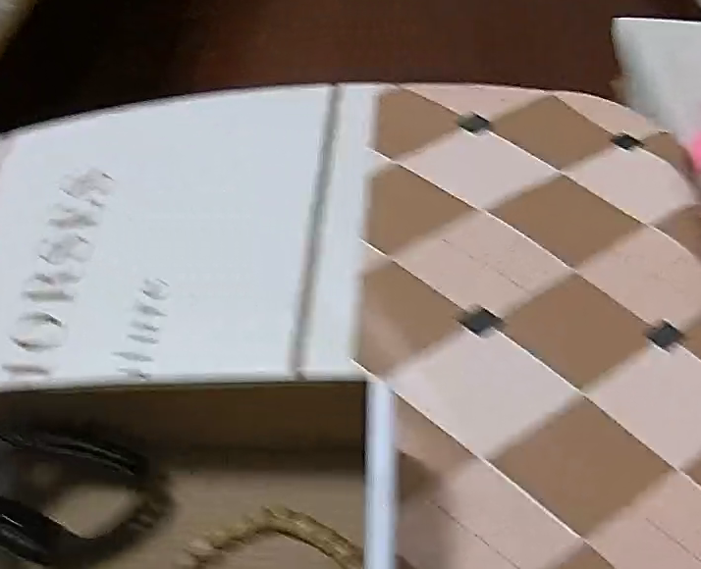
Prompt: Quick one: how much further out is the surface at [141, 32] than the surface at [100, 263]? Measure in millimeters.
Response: 926mm behind.

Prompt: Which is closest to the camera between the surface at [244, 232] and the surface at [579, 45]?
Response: It's the surface at [244, 232].

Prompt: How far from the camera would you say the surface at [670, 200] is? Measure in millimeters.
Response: About 283mm from the camera.

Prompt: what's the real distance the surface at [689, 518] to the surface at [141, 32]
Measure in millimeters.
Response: About 1356mm.

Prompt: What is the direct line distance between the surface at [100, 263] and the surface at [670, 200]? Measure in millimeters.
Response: About 293mm apart.

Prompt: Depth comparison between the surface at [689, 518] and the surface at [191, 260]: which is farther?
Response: That would be the surface at [191, 260].

